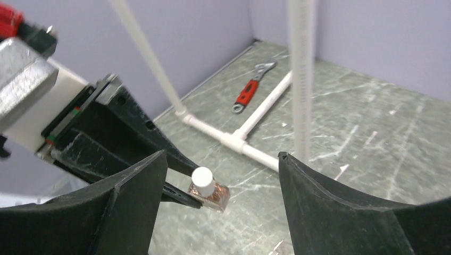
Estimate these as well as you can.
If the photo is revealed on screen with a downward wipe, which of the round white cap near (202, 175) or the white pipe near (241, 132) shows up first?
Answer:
the white pipe
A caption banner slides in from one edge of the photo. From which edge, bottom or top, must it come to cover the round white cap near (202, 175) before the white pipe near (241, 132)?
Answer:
bottom
